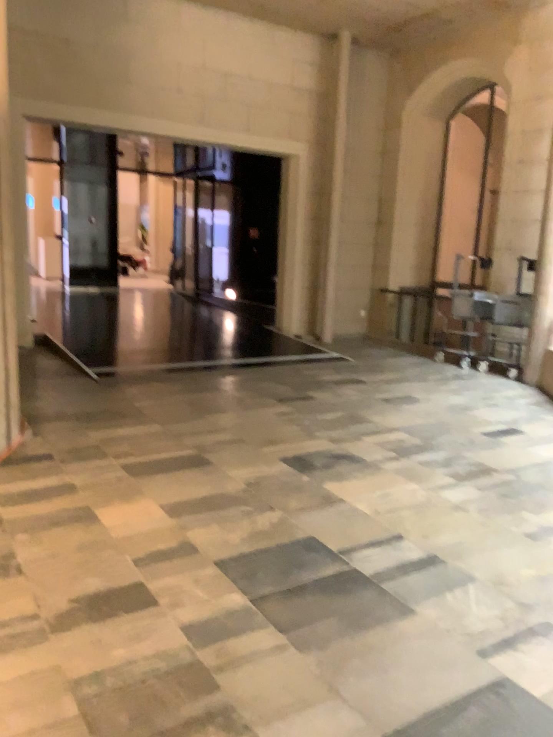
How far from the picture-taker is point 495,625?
2.53 metres

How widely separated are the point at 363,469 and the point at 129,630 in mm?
2228

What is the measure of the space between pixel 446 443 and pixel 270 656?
3008 mm

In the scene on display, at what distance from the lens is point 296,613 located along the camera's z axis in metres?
2.54

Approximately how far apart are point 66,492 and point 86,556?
0.81 metres

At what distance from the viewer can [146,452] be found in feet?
14.3

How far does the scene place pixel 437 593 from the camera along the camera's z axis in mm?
2748

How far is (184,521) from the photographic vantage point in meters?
3.34

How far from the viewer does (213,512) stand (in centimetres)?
346

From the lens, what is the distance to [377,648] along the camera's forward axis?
2348mm

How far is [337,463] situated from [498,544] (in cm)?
136

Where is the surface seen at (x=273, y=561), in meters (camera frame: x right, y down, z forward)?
(-0.02, 0.94, 2.95)

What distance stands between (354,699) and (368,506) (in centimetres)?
163

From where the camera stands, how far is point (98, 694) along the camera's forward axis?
2.05m

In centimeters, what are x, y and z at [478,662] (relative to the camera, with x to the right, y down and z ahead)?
(75, 111, 230)

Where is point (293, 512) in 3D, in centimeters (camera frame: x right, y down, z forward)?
(9, 84, 352)

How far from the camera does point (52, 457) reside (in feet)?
13.7
